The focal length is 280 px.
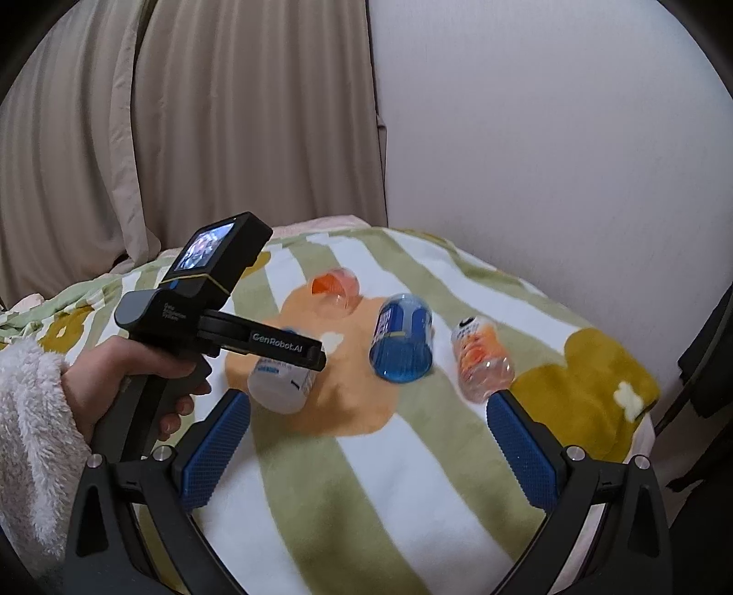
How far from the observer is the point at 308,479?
19.5 centimetres

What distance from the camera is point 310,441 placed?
0.756 feet

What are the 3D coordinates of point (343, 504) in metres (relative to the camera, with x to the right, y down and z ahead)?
(-0.020, 0.145, 0.177)

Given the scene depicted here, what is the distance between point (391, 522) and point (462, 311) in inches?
12.04

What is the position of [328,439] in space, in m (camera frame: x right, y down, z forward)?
(-0.036, 0.113, 0.232)

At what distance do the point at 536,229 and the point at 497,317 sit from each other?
33.2 cm

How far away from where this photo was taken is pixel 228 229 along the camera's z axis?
0.18 meters

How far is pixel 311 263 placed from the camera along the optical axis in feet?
1.70

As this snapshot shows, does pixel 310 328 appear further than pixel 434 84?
No

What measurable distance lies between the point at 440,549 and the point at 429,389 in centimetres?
16.2

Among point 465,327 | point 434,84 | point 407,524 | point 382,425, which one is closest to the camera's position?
point 407,524

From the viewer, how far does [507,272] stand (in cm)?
66.5

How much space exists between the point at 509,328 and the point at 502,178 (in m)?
0.45

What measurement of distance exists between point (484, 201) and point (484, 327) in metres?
0.52

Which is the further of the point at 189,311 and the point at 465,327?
the point at 465,327

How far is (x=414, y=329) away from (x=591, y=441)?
211 mm

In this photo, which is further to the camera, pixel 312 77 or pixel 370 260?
pixel 312 77

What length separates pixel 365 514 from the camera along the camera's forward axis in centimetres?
17.1

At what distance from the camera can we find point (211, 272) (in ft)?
0.52

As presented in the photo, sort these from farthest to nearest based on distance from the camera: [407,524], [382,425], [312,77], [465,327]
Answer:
[312,77]
[465,327]
[382,425]
[407,524]

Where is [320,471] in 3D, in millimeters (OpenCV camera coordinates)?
(-39, 130, 202)

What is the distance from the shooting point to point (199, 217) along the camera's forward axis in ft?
3.01

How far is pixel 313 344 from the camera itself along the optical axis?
19.9 cm
